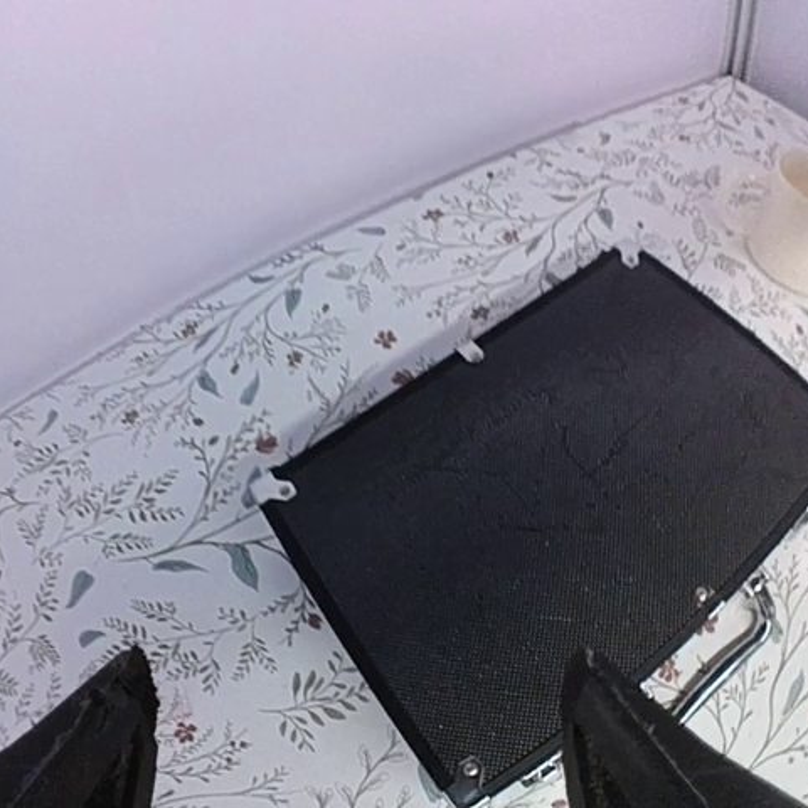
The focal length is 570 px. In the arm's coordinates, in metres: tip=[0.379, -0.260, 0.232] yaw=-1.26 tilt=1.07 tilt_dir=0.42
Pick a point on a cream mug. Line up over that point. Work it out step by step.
Cream mug: at (805, 234)
Spot straight below the gripper: (428, 721)
Offset right in the image ≈ 0.311 m
Offset up in the image ≈ 0.275 m
Image right, in the arm's axes = (cos(yaw), sin(yaw)) = (cos(-1.26), sin(-1.26)) = (0.306, -0.952)
Image up, in the arm's axes = (-sin(yaw), cos(yaw)) = (0.952, 0.306)
Move = offset right × image right + offset up × image up = 0.311 × (0.306, -0.952) + 0.275 × (0.952, 0.306) = (0.357, -0.212) m
Target = tip + move = (0.379, -0.260) + (0.357, -0.212) = (0.736, -0.472) m
Distance to move = √(0.357² + (-0.212)²) = 0.415 m
Lined up before moving (within 0.02 m)? 0.415 ≥ 0.02, so no
